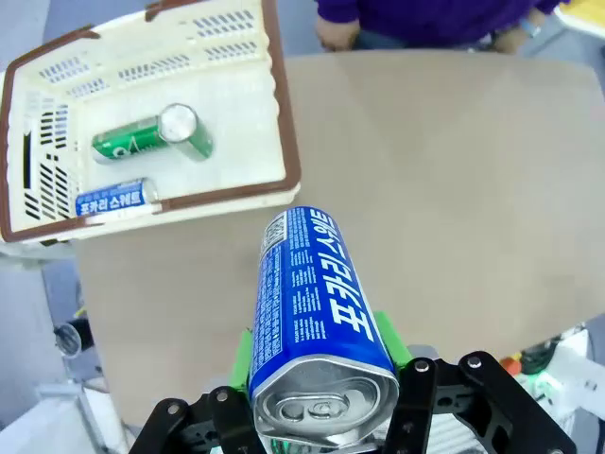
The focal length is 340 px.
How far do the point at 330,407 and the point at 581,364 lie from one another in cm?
89.9

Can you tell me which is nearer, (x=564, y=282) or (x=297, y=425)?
(x=297, y=425)

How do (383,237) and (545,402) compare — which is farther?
(545,402)

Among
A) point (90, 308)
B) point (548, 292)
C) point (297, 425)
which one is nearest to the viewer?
point (297, 425)

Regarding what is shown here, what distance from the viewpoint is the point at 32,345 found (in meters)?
1.315

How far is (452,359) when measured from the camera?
55.9cm

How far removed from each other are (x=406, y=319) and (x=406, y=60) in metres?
0.453

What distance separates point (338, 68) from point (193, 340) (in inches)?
20.09

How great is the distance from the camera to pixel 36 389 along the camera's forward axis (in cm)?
132.2

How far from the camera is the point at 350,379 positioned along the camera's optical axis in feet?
0.367

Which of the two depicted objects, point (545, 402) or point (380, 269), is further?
point (545, 402)

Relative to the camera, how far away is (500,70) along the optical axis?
54.8 centimetres

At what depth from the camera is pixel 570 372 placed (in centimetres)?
63.2

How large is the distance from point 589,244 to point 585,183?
0.138m

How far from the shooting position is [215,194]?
325 mm

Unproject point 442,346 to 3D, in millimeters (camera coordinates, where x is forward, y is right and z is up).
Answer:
(557, 238, -180)

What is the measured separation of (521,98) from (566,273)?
0.375 meters

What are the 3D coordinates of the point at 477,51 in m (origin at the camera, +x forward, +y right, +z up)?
(0.543, 0.334, 0.382)

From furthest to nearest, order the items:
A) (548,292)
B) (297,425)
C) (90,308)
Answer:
(548,292) > (90,308) > (297,425)

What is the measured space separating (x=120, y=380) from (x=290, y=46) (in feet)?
4.380

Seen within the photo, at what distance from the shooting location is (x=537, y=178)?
56.3 centimetres

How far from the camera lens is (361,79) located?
52.5cm

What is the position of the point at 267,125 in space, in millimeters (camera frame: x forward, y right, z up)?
(519, -67, 191)
